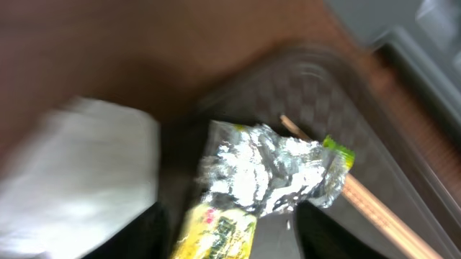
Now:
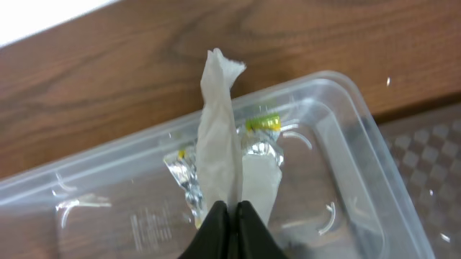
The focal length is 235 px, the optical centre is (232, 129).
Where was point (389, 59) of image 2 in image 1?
[63, 88]
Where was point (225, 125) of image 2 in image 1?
moved
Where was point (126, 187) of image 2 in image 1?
out of view
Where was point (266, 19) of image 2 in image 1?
out of view
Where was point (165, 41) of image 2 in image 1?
out of view
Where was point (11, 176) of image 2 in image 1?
out of view
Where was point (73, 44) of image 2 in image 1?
out of view
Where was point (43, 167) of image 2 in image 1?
out of view
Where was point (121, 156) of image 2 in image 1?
out of view
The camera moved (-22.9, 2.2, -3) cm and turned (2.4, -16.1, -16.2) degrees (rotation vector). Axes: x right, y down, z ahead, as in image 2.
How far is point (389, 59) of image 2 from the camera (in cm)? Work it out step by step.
Same point in image 1: (63, 88)
Lens distortion: small
Corrected for the turn = (63, 88) rotated by (-2.4, 16.1, 16.2) degrees = (162, 72)
Shift in x = 162 - 389 = -227 px
Pixels from centre = 162 - 232 = -70 px
Depth = (focal length × move right - pixels from centre × move ahead) / shift = (235 × (-22.9) - (-70) × (-3)) / (-227) = (-5381.5 - 210) / (-227) = -5591.5 / (-227) = 24.6 cm
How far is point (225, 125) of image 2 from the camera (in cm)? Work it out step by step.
Same point in image 1: it moved, so can't triangulate
Depth ≈ 9.2 cm
